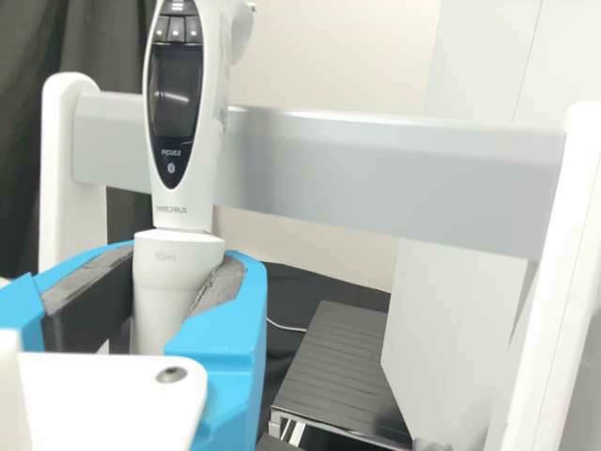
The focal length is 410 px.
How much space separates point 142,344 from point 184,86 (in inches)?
2.95

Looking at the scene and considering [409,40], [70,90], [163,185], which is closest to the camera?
[163,185]

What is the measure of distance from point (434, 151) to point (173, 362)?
137 millimetres

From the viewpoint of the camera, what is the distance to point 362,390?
20.70 inches

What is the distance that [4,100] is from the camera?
0.820m

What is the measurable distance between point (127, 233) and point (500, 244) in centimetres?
106.7

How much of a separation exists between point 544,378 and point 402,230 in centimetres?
7.9

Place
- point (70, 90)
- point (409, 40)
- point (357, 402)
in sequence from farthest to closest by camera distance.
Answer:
point (409, 40) > point (357, 402) > point (70, 90)

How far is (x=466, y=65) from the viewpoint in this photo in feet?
1.089

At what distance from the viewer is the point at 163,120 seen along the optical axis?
0.117 meters

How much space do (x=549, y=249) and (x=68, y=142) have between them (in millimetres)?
254

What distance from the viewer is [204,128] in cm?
11.8

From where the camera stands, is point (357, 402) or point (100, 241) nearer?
point (100, 241)

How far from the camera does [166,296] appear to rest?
0.381 ft

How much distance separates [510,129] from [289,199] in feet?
0.323

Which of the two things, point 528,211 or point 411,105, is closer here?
point 528,211

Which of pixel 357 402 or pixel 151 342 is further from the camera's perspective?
pixel 357 402

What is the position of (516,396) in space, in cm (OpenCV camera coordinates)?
(8.6, 6.9, 16.8)

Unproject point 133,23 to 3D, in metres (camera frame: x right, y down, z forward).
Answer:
(-0.379, -0.448, 0.921)

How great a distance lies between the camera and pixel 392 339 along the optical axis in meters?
0.475

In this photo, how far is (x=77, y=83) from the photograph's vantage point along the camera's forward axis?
24.4cm

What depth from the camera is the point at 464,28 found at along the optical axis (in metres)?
0.336

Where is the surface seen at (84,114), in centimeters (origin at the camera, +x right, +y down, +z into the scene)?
(-12.6, -6.4, 23.8)
